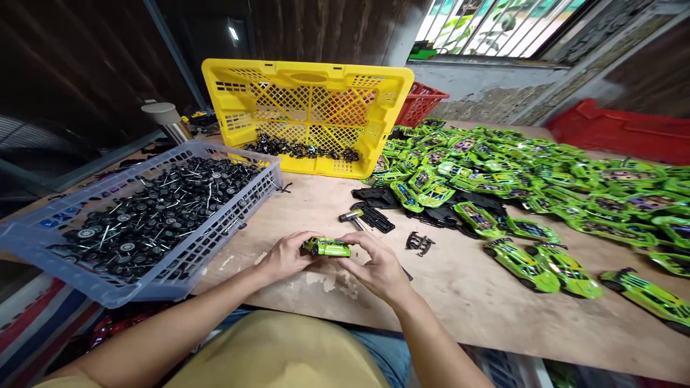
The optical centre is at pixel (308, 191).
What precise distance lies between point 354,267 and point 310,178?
38.0 cm

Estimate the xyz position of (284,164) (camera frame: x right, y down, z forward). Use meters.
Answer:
(-0.090, -0.135, 0.626)

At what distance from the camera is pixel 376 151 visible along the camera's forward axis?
477 mm

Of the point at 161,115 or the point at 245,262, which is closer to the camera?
the point at 245,262

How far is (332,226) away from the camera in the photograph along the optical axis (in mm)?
427

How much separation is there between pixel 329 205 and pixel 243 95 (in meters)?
0.519

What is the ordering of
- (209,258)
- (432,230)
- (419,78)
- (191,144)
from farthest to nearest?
(419,78) > (191,144) > (432,230) > (209,258)

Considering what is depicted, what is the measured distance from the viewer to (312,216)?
17.55 inches

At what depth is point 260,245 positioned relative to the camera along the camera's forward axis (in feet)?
1.260

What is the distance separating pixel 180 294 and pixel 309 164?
1.817 ft

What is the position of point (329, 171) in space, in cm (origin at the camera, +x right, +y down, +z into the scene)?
(7.4, -9.0, 57.1)

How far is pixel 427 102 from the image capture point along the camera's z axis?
72.6cm

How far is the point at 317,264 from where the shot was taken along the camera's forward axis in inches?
14.10

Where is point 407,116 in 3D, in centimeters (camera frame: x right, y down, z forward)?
(46.5, -46.5, 78.0)

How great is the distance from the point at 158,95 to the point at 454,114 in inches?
107.53

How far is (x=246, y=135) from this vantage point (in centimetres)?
58.2

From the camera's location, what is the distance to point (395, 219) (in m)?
0.447

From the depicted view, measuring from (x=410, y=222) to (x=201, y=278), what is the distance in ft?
1.664

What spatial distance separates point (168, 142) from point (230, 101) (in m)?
0.436

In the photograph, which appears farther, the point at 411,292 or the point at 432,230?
the point at 432,230

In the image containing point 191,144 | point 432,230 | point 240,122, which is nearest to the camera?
point 432,230

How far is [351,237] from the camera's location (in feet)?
0.839

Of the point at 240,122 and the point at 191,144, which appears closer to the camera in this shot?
the point at 191,144
